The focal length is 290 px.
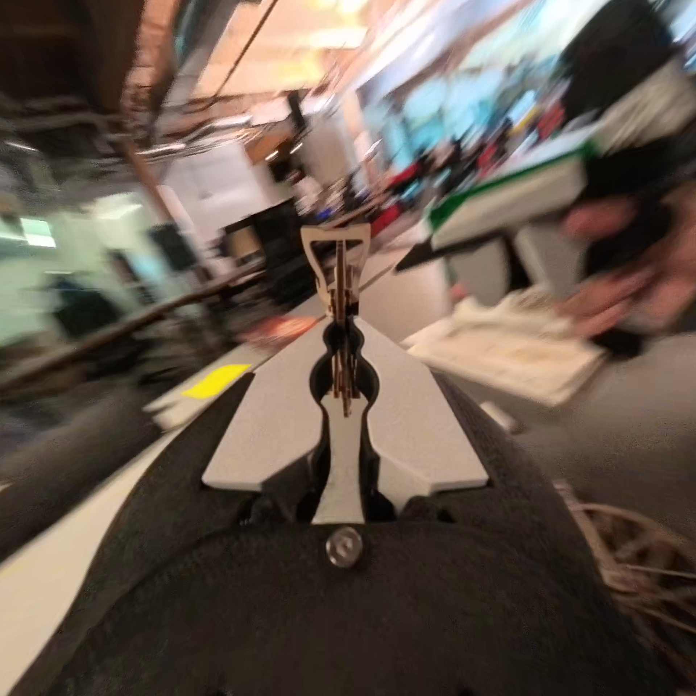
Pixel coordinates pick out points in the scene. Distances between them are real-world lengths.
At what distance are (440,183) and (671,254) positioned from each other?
14.856 ft

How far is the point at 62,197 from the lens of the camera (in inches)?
170.99

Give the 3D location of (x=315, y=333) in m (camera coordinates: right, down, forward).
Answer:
(-0.013, -0.006, 0.117)

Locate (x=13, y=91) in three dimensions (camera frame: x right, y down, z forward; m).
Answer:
(-3.593, -2.752, 3.134)

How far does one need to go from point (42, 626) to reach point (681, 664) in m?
0.361

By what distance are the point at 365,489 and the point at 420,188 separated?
5.256 meters

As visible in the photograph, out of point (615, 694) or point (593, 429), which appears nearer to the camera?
point (615, 694)

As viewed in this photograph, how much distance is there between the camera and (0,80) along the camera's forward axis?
9.764 ft

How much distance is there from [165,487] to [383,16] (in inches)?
288.02

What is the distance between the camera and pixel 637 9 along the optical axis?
0.147 metres

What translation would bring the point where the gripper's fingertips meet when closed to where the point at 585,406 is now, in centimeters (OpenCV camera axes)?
(16.2, 5.5, 4.7)

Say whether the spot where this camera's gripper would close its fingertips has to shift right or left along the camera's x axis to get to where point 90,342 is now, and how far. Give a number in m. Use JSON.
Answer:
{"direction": "left", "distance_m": 1.495}

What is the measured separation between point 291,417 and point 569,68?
10.28 inches

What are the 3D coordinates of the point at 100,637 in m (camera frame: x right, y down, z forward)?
(-0.035, 0.041, 0.042)

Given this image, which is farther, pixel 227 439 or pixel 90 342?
pixel 90 342

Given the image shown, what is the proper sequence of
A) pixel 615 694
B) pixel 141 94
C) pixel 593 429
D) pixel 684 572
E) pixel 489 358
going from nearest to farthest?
1. pixel 615 694
2. pixel 684 572
3. pixel 593 429
4. pixel 489 358
5. pixel 141 94

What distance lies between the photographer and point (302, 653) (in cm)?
4.0

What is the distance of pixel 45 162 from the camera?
3.812 m

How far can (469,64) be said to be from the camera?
486.3cm

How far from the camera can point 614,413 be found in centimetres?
18.8

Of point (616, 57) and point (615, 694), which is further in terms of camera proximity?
point (616, 57)

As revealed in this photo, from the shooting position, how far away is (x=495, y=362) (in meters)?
0.268

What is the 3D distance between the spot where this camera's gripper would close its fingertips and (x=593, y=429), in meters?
0.171

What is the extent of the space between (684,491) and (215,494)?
21.1cm

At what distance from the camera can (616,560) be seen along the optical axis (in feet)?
0.424

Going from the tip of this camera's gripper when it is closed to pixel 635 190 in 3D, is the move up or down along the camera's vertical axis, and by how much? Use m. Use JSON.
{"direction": "up", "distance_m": 0.056}

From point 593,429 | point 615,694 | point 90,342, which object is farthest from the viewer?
point 90,342
